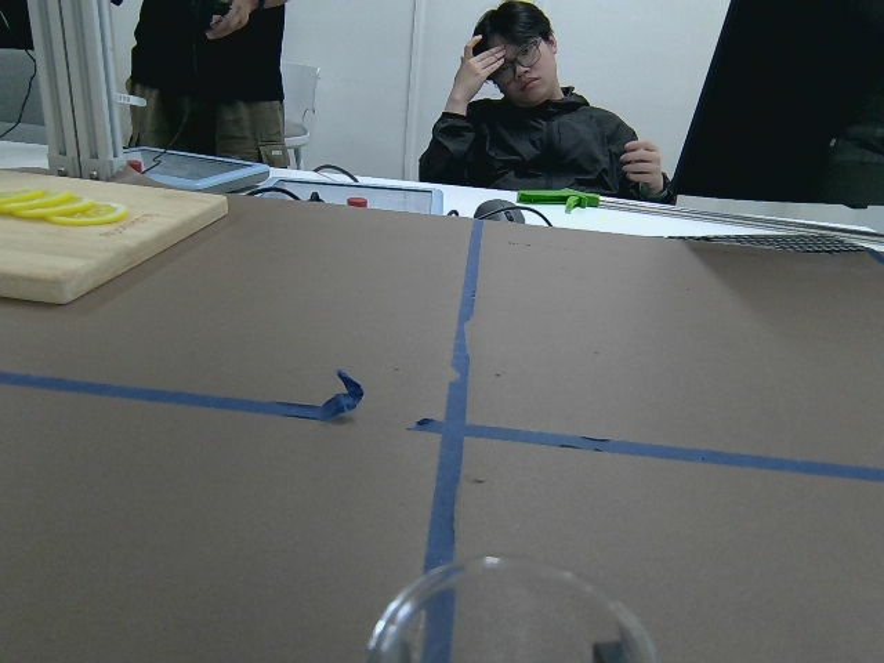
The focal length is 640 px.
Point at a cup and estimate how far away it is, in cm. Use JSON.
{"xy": [484, 608], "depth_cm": 20.3}
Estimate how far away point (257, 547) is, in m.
0.220
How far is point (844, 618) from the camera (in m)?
0.213
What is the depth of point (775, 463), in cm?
29.7
